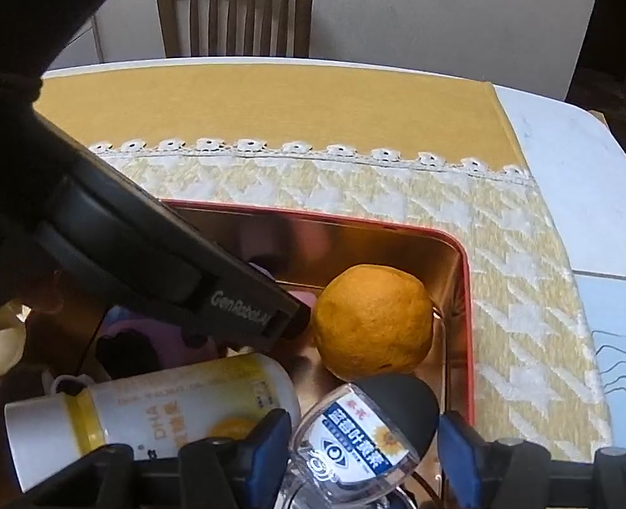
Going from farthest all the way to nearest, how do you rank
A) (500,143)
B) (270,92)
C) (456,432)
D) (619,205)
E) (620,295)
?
(270,92) > (500,143) > (619,205) > (620,295) > (456,432)

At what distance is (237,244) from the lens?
0.241 m

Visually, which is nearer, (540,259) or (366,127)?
(540,259)

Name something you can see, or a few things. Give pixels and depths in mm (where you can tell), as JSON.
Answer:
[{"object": "clear black-capped bottle", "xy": [370, 437]}, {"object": "white bottle", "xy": [153, 417], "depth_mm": 142}]

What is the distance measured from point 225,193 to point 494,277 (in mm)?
190

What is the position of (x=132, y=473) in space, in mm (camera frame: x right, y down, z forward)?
(-36, 41, 81)

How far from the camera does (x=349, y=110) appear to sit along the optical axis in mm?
414

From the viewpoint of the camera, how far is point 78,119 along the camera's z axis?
1.411 feet

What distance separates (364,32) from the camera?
1105mm

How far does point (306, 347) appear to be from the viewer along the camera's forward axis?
0.766ft

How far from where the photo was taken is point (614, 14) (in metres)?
2.163

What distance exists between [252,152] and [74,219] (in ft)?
0.897

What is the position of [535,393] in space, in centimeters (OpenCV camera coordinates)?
(11.3, 7.0, 21.6)

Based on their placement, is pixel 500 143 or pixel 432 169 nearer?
pixel 432 169

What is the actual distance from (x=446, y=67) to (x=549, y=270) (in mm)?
1017

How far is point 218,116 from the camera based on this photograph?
0.410m

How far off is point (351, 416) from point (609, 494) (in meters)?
0.078

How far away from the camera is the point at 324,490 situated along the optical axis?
0.398 ft
